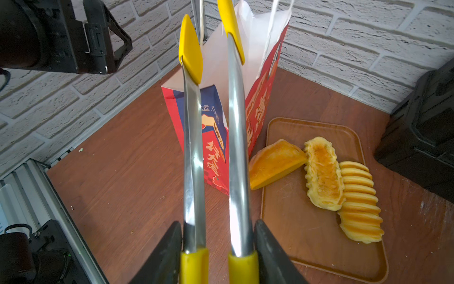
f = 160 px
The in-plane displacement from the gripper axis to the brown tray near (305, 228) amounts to 17.5 cm right and 21.2 cm down.
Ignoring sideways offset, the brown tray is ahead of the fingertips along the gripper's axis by 15.7 cm.
